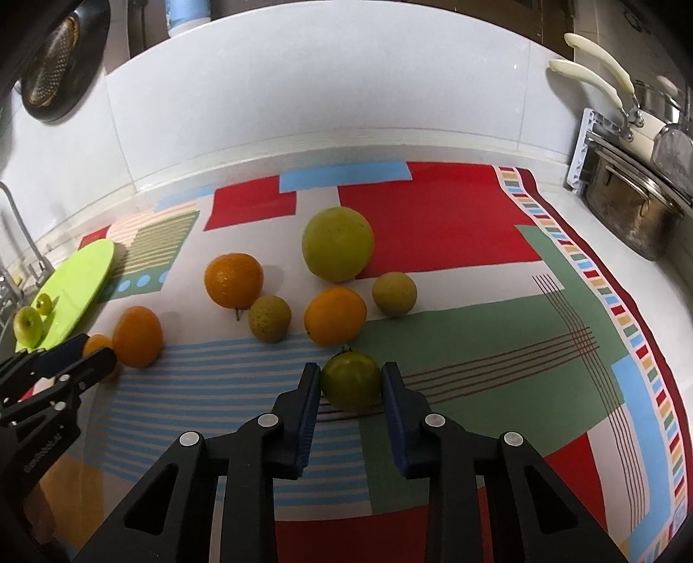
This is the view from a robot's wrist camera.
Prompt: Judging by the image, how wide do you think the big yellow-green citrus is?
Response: 4.8 centimetres

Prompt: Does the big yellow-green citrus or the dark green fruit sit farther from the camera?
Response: the big yellow-green citrus

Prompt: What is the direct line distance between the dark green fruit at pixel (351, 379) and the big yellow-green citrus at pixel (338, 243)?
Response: 8.5 centimetres

